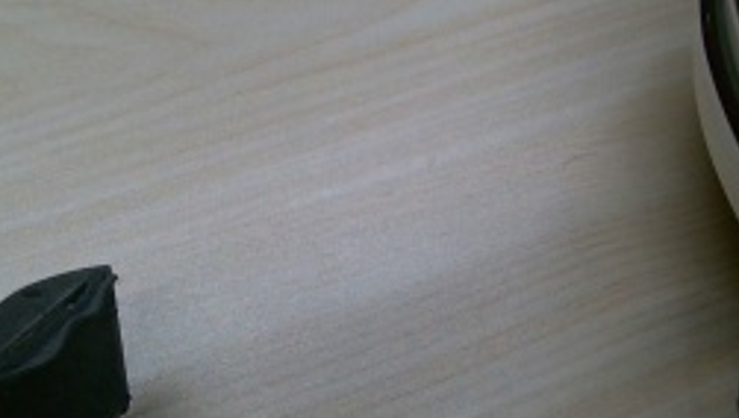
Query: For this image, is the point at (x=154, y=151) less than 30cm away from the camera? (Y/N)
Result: Y
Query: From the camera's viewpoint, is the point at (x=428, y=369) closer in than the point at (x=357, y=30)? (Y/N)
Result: Y
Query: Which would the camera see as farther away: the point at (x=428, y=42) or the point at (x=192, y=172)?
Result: The point at (x=428, y=42) is further away.
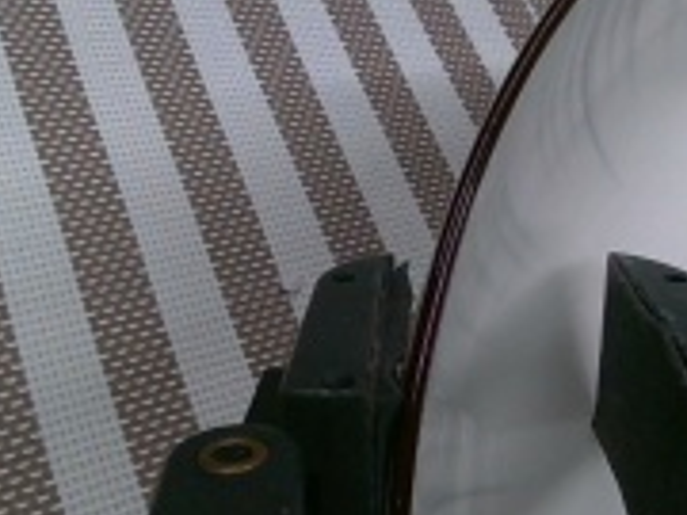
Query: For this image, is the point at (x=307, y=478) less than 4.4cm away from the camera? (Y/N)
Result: N
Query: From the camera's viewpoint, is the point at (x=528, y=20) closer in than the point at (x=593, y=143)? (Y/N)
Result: N
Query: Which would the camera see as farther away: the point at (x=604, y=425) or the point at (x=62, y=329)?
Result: The point at (x=62, y=329) is further away.
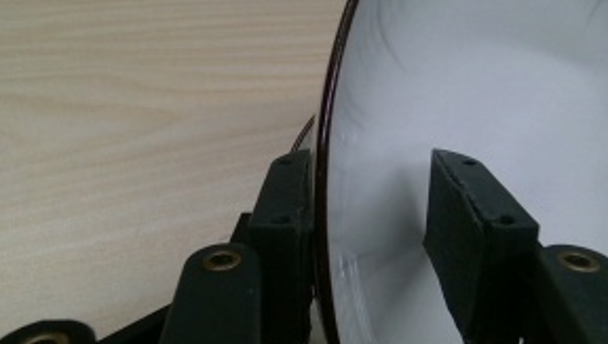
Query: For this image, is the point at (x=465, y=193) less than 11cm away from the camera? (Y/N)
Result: Y
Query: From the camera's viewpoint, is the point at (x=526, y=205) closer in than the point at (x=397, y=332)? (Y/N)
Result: N
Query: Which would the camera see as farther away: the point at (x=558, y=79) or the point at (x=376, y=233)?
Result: The point at (x=558, y=79) is further away.
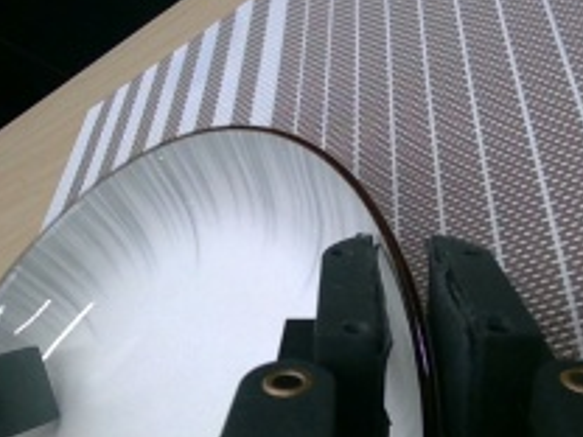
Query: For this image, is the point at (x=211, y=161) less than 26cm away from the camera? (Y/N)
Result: Y
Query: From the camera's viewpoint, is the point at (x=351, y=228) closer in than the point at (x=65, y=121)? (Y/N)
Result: Y
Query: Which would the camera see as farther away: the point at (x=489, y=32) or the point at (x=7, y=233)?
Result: The point at (x=7, y=233) is further away.
